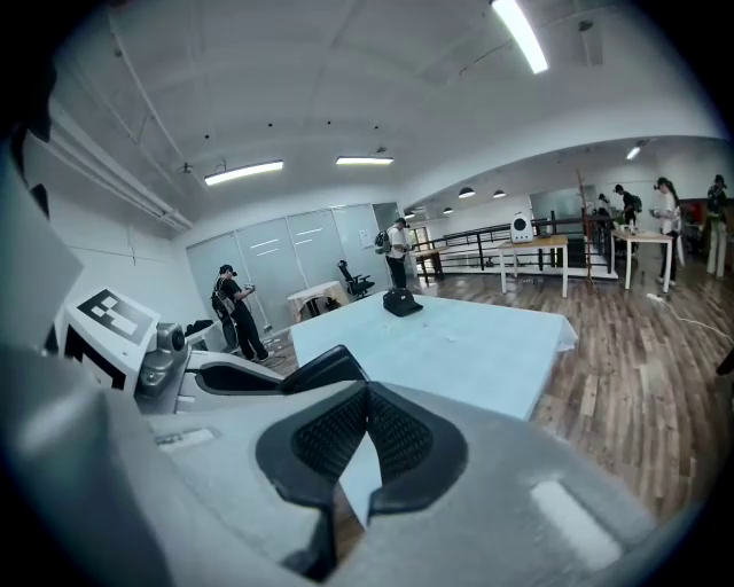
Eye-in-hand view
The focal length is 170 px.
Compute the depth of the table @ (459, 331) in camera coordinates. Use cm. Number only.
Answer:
57.9
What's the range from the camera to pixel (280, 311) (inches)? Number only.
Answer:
129.2
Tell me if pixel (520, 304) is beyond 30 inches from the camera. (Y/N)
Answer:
Y.
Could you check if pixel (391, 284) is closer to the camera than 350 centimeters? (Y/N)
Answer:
N.
